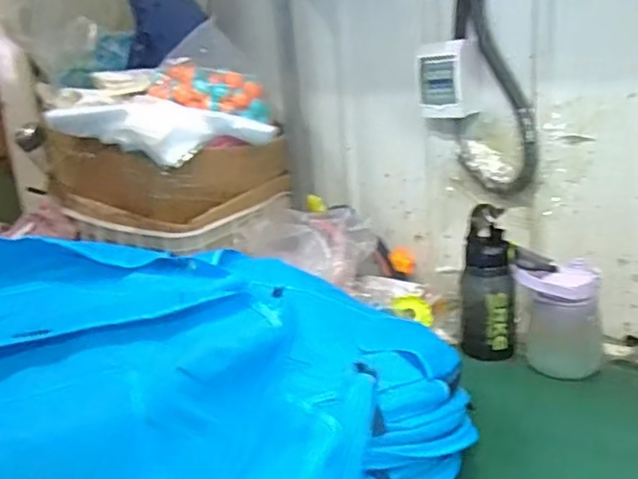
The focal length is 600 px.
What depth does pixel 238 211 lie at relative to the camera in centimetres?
127.0

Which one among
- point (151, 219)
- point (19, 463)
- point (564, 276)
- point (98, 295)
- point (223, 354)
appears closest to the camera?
point (19, 463)

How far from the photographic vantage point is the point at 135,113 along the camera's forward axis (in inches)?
42.06

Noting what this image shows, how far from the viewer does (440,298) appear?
1.133 metres

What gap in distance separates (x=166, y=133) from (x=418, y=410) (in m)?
0.661

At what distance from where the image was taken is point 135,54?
4.178ft

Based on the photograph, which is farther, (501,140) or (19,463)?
(501,140)

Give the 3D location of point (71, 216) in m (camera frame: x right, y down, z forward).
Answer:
(-0.520, -0.047, 1.262)

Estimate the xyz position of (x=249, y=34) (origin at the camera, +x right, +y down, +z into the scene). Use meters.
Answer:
(-0.167, -0.491, 1.443)

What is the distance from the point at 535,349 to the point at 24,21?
1206mm

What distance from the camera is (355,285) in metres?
1.193

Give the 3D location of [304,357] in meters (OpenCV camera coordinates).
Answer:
(-0.018, 0.141, 0.715)

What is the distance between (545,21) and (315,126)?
20.25 inches

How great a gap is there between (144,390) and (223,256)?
426 mm

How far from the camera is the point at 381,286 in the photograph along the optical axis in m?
1.183

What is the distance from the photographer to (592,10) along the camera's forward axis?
0.912 meters

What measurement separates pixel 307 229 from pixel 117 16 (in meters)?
0.701

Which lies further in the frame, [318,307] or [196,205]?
[196,205]

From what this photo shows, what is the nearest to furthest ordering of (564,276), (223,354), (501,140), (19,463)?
1. (19,463)
2. (223,354)
3. (564,276)
4. (501,140)

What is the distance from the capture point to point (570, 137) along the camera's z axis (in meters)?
0.982

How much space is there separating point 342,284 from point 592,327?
17.79 inches

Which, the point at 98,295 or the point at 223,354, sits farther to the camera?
the point at 98,295

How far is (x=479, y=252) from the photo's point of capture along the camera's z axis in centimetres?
99.3
